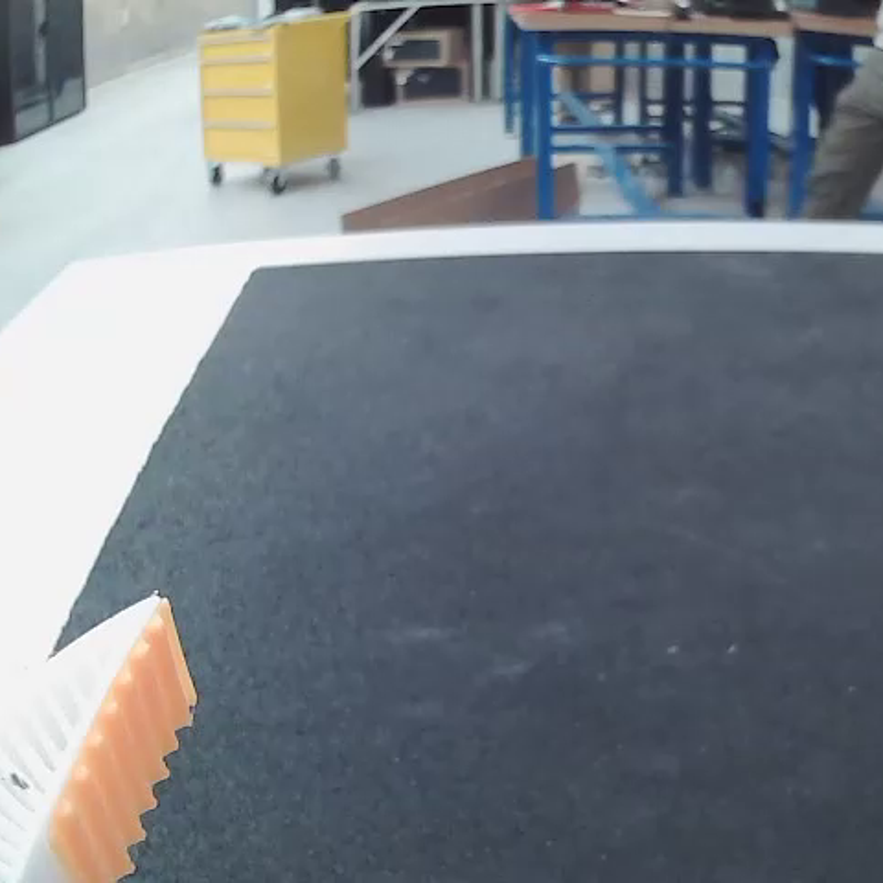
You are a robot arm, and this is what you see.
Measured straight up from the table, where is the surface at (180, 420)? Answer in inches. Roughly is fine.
0

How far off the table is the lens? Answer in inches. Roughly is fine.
11

